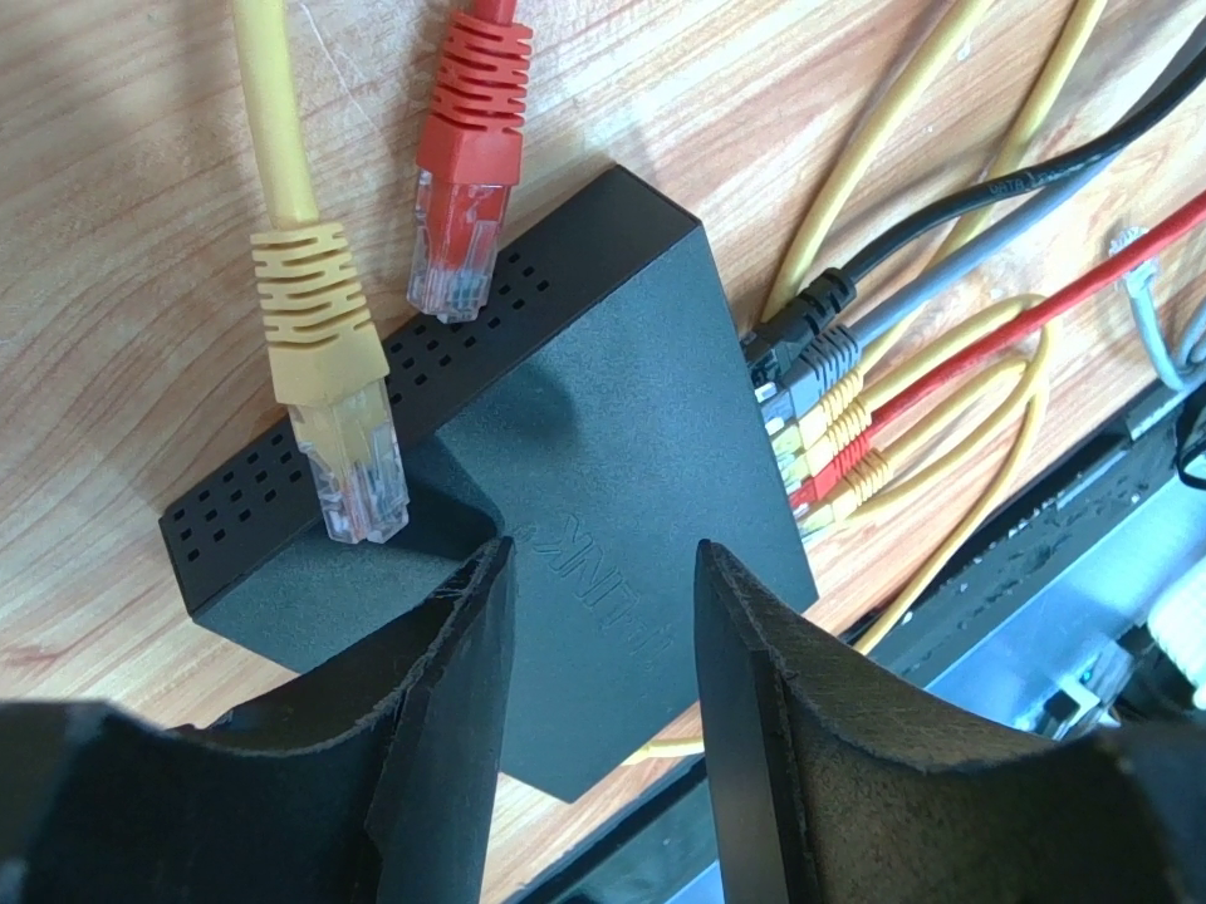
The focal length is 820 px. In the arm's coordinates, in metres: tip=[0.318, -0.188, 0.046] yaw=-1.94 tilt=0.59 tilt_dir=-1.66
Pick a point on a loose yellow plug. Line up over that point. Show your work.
Loose yellow plug: pixel (341, 425)
Where the gripper would land: (567, 519)
Gap right in the image: about -0.038 m
Gap up in the image: about 0.044 m
Image right, in the arm's axes = (cos(yaw), sin(yaw)) = (cos(-1.94), sin(-1.94)) = (-0.361, -0.933)
Image up, in the arm's axes = (-sin(yaw), cos(yaw)) = (0.933, -0.361)
Move = gap right * image right + gap up * image up = -0.038 * (-0.361, -0.933) + 0.044 * (0.933, -0.361) = (0.055, 0.020) m
New position = tip + move = (0.318, -0.188) + (0.055, 0.020) = (0.373, -0.168) m
Distance to move = sqrt(0.055^2 + 0.020^2) = 0.059 m
Lined up already (within 0.02 m)? 0.059 >= 0.02, so no
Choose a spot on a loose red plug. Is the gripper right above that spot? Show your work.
Loose red plug: pixel (457, 199)
Where the gripper would land: (567, 519)
Gap right in the image: about -0.010 m
Gap up in the image: about 0.063 m
Image right, in the arm's axes = (cos(yaw), sin(yaw)) = (cos(-1.94), sin(-1.94)) = (-0.361, -0.933)
Image up, in the arm's axes = (-sin(yaw), cos(yaw)) = (0.933, -0.361)
Move = gap right * image right + gap up * image up = -0.010 * (-0.361, -0.933) + 0.063 * (0.933, -0.361) = (0.062, -0.013) m
New position = tip + move = (0.318, -0.188) + (0.062, -0.013) = (0.380, -0.201) m
Distance to move = sqrt(0.062^2 + (-0.013)^2) = 0.063 m
Lined up (within 0.02 m)? 0.063 >= 0.02, so no
